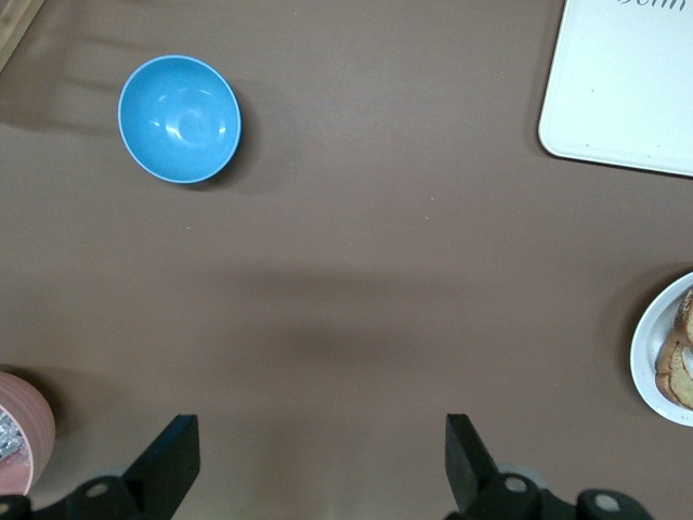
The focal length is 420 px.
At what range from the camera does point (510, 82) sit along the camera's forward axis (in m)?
0.496

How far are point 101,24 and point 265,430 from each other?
21.63 inches

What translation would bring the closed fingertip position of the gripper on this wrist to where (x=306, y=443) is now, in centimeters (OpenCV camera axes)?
(-5.0, 18.9, 42.3)

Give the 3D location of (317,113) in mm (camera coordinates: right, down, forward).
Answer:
(-39, -182, 503)

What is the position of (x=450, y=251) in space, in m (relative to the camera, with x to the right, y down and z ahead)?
(0.129, -0.017, 0.535)

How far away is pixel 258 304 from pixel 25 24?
424mm

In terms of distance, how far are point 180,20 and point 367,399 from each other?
52.6 centimetres

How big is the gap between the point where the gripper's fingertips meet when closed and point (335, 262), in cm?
37.9

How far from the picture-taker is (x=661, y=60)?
19.25 inches

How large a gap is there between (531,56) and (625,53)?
0.110m

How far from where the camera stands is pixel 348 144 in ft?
1.673

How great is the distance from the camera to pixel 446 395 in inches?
22.55

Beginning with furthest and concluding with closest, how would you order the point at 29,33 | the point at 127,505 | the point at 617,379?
the point at 617,379 → the point at 29,33 → the point at 127,505

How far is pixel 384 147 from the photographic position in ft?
1.674

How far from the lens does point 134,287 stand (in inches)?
21.47

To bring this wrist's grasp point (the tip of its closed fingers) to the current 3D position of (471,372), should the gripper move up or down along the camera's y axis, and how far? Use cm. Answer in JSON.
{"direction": "down", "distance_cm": 8.3}

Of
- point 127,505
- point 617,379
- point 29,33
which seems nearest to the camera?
point 127,505

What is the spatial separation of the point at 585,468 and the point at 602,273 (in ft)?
0.936

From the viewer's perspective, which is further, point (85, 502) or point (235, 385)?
point (235, 385)

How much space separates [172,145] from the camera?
49.8 cm

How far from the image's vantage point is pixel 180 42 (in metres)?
0.488

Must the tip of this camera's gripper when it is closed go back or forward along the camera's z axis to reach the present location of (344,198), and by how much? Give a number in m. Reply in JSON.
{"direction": "forward", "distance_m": 0.358}

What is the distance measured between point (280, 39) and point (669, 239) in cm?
54.3

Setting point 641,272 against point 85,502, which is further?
point 641,272

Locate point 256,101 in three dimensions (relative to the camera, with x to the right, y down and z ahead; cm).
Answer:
(-11.2, -19.6, 50.1)

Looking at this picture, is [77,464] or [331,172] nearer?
[331,172]

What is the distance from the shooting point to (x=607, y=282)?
542 mm
